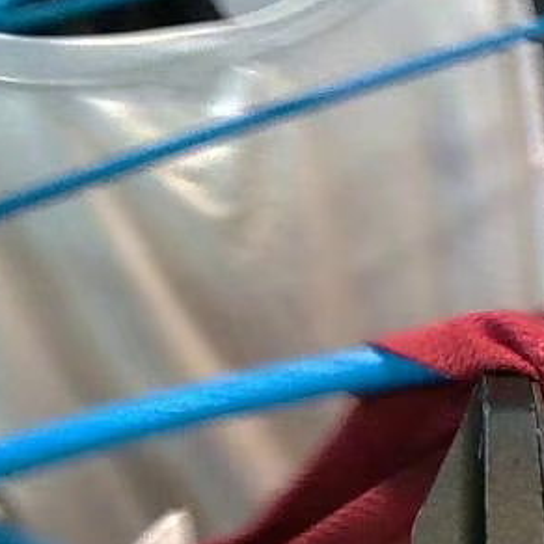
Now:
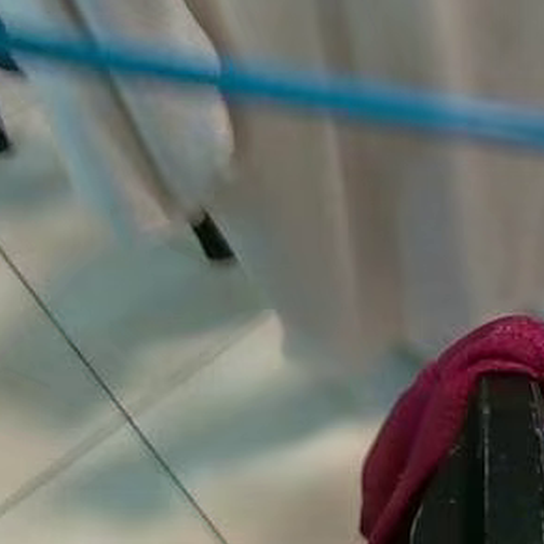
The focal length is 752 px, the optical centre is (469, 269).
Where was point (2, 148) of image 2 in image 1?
out of view
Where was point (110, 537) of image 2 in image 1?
out of view
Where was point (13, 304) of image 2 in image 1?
out of view
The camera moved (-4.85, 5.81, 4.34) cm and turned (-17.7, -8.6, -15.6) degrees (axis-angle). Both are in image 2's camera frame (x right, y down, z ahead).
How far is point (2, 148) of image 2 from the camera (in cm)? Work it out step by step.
Same point in image 1: out of view, so can't triangulate
Estimated depth ≈ 97.7 cm
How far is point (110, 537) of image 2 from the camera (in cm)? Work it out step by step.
Same point in image 1: out of view, so can't triangulate
Estimated depth ≈ 76.9 cm
